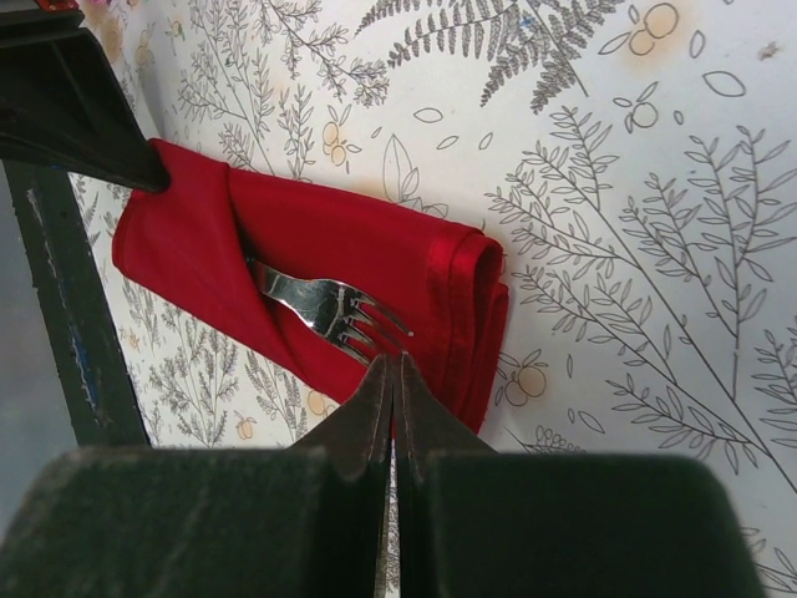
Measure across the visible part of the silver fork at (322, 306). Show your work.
True span ≈ 2.3 cm
Edge pixels: (309, 327), (339, 282)
Span in pixels = √((339 − 309)² + (327 − 282)²) = 54 px
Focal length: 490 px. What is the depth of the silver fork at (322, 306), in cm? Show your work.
Depth = focal length × true span ÷ span in pixels = 490 × 2.3 ÷ 54 = 20.9 cm
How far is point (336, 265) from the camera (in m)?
0.194
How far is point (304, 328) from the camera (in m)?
0.210
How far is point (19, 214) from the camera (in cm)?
45.6
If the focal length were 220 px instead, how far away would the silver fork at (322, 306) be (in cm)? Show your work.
Depth = focal length × true span ÷ span in pixels = 220 × 2.3 ÷ 54 = 9.4 cm
